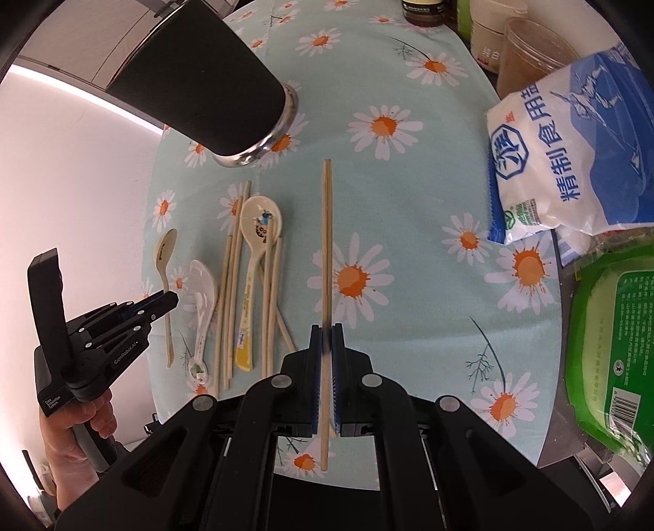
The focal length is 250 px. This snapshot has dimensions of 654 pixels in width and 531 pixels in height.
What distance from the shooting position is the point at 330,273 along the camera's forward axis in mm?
128

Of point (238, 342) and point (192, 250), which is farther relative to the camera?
point (192, 250)

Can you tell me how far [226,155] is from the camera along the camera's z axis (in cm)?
23.1

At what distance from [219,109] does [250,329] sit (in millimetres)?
191

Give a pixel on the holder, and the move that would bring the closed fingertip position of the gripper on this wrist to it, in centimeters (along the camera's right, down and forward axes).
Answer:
(204, 82), offset (-9.1, -17.9, 0.3)

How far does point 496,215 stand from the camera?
0.146m

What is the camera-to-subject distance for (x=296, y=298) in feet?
0.657

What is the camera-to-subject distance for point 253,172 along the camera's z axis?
23.0 cm

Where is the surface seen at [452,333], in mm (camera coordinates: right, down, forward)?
(89, 43, 155)

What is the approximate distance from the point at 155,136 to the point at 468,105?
1.865 meters

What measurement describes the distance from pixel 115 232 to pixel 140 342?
139.3cm

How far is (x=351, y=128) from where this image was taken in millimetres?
195

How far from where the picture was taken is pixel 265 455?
4.8cm

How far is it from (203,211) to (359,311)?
20.0 cm

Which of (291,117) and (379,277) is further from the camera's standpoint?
(291,117)

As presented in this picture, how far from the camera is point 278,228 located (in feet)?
0.661

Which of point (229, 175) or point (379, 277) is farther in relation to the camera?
point (229, 175)

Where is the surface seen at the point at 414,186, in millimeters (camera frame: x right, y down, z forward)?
(67, -64, 172)
